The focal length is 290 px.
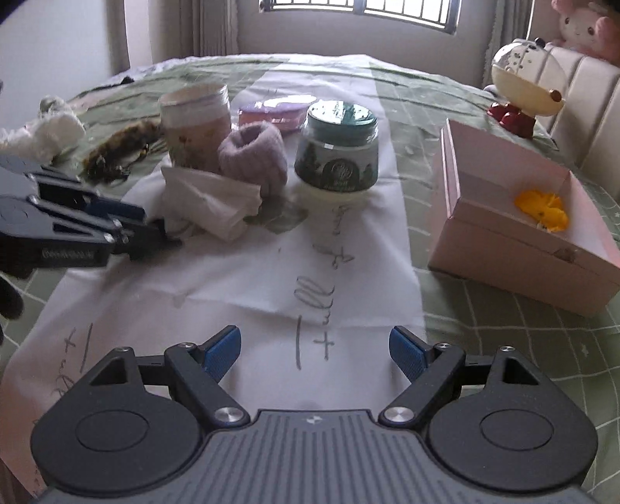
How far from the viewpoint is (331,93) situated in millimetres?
525

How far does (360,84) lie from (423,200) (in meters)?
0.516

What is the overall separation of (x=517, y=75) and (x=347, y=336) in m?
0.737

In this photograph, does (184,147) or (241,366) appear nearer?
(241,366)

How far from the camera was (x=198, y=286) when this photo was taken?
0.642 ft

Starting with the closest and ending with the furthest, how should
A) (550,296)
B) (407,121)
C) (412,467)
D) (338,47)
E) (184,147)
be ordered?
(412,467) < (550,296) < (184,147) < (407,121) < (338,47)

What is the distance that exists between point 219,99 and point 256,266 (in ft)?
0.557

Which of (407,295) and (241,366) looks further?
(407,295)

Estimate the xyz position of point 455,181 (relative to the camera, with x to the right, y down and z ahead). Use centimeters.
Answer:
(10.6, -5.9, 19.3)

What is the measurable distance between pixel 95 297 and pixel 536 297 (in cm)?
37.0

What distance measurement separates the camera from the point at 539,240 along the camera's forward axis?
0.167 metres

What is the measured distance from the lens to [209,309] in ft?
0.604

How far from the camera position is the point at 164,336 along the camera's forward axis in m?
0.167

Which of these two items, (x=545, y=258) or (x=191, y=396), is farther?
(x=545, y=258)

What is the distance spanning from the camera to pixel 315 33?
5.159 ft

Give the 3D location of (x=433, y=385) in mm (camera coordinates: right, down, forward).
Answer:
(32, 33, 67)

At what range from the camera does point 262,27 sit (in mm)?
1572

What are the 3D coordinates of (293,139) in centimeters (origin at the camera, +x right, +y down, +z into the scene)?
(-2.6, -15.9, 35.7)

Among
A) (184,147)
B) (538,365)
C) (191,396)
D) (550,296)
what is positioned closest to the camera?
(191,396)

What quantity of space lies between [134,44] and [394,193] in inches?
75.03

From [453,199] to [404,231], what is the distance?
6.2cm

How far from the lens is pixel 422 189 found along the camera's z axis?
296mm

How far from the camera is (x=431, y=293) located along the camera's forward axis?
0.204 m
